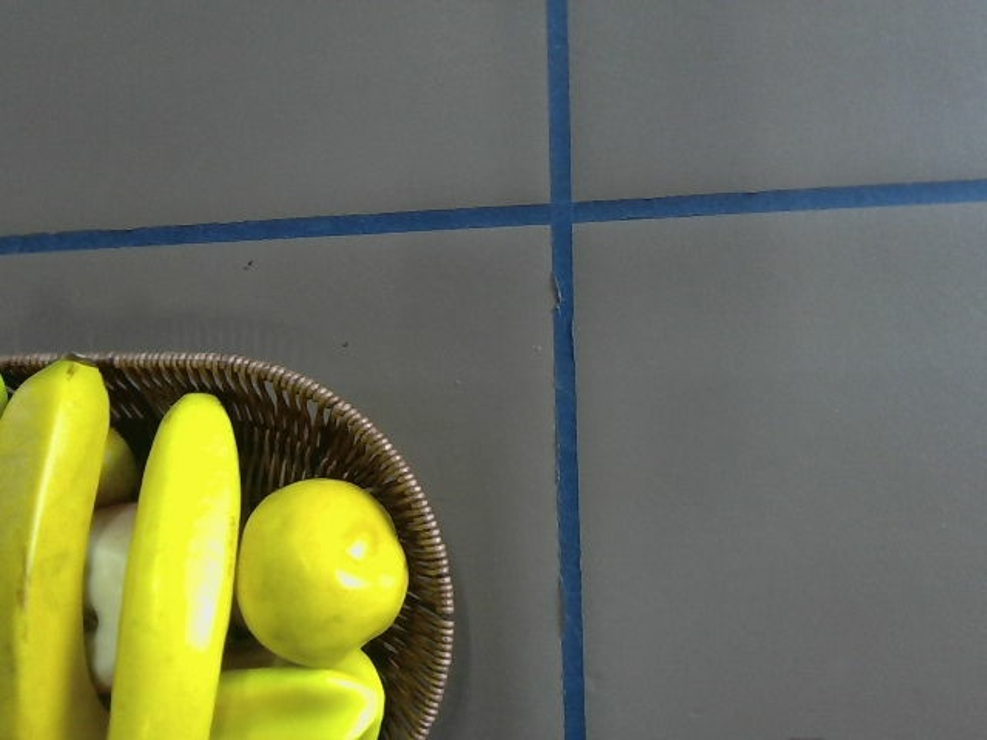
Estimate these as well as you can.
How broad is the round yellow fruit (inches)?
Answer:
2.7
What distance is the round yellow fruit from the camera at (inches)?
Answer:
11.1
